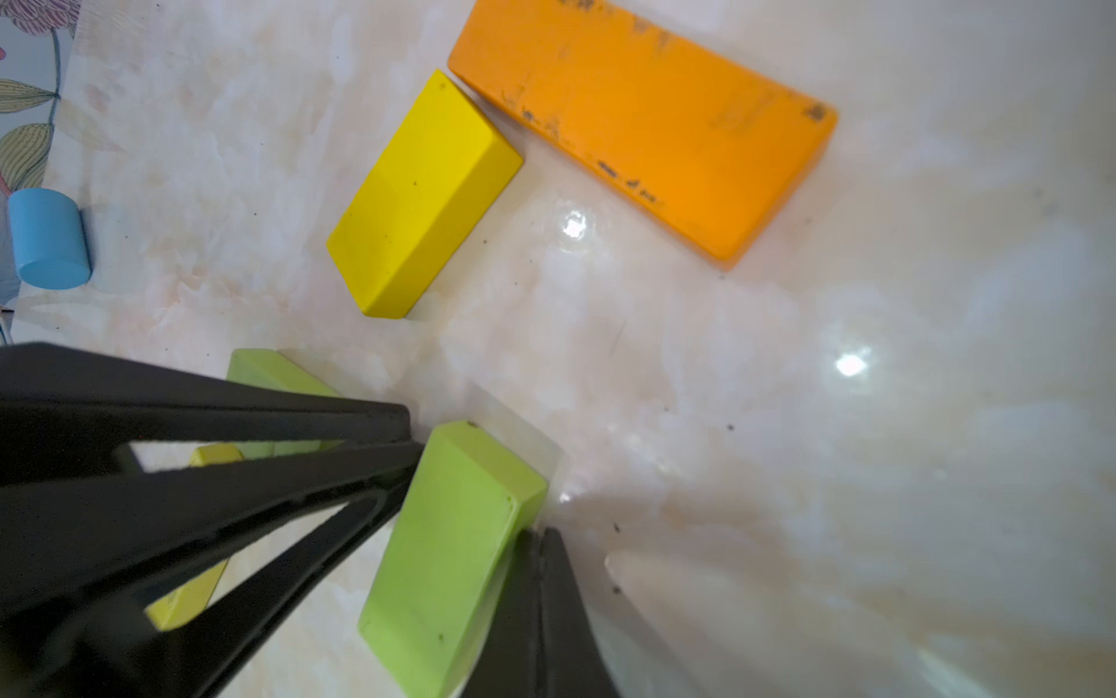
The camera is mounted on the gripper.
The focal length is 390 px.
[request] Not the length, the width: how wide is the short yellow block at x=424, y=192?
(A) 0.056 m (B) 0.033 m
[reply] (B) 0.033 m
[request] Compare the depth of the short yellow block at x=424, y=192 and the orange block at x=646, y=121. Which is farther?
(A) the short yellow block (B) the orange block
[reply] (A) the short yellow block
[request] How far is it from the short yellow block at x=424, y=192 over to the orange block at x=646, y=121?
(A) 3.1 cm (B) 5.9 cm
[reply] (B) 5.9 cm
